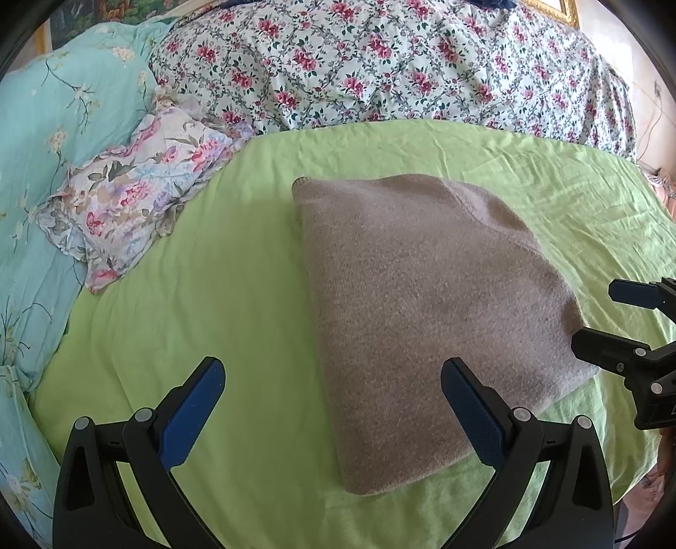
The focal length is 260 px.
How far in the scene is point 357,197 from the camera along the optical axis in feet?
0.90

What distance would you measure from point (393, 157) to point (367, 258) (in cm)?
29.1

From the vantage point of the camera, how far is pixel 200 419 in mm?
81

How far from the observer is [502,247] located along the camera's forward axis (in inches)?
8.27

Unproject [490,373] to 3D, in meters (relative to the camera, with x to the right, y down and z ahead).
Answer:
(0.113, 0.063, 0.156)

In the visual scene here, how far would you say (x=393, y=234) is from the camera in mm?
226

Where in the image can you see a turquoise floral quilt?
(51,126)

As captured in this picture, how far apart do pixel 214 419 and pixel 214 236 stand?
263mm

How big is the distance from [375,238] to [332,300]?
70mm

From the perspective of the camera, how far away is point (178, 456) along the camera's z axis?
2.37 inches

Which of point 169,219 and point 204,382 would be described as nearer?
point 204,382

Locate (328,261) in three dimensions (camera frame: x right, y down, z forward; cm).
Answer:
(-0.4, -2.0, 21.5)

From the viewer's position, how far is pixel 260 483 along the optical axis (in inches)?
6.29

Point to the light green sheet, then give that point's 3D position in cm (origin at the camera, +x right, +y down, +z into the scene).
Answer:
[202,321], at (-14.8, 4.0, 26.9)

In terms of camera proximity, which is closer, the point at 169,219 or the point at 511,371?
the point at 511,371

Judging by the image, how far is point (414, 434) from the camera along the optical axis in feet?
0.48

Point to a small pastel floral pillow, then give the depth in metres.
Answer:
[135,191], 0.339 metres

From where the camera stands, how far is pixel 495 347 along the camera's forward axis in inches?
6.51

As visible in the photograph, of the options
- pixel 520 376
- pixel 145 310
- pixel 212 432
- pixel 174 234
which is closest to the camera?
pixel 520 376

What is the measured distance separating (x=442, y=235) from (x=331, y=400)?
6.74 inches

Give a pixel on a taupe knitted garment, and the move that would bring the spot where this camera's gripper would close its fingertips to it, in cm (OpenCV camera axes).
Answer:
(422,304), offset (6.8, -2.1, 5.9)
